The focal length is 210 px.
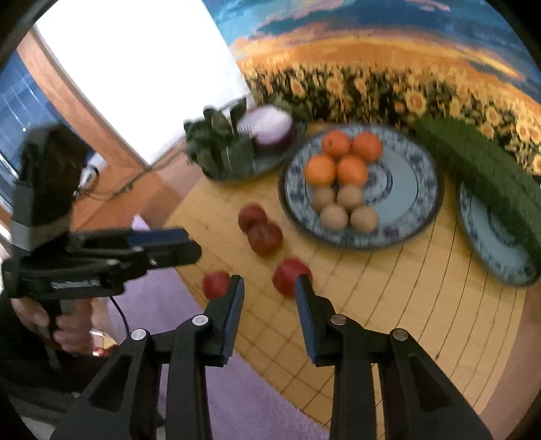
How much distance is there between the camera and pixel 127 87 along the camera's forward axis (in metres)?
0.321

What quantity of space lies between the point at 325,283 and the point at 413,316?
0.263 feet

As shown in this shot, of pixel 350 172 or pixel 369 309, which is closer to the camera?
pixel 369 309

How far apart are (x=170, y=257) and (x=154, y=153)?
48.5cm

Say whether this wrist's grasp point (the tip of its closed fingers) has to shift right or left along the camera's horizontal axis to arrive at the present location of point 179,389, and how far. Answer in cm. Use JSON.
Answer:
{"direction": "left", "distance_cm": 2.7}

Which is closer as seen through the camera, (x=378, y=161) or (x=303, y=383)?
(x=303, y=383)

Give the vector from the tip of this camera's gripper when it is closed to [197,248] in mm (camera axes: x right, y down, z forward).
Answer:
(-55, -20, 17)

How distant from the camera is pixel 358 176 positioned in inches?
6.90

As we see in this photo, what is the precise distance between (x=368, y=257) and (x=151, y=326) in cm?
24.7

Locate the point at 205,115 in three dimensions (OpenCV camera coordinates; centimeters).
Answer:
(-10.0, -17.0, 27.4)

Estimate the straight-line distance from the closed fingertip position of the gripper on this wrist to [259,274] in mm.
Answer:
67

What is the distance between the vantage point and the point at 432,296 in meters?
0.122

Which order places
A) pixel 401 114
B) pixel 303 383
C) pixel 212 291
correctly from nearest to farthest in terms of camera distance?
pixel 303 383
pixel 212 291
pixel 401 114

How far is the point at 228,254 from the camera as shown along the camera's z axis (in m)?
0.222

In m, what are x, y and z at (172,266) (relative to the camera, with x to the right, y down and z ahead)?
(-0.068, 0.027, 0.132)

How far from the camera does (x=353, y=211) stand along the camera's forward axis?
6.58 inches

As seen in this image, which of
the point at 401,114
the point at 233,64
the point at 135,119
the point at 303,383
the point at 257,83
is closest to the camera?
the point at 303,383

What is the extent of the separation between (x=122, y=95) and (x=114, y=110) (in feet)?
0.152

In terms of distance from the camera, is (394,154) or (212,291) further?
(394,154)

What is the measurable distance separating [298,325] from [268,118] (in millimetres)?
241

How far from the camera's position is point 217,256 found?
227 mm

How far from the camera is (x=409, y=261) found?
0.476 ft

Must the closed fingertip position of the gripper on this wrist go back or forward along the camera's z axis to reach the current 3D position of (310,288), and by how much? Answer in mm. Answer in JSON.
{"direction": "back", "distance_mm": 28}

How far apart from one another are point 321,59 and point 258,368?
0.344 meters

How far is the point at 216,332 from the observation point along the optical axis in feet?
0.237

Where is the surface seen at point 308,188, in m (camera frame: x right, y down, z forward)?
(0.039, -0.041, 0.217)

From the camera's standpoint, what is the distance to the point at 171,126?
17.19 inches
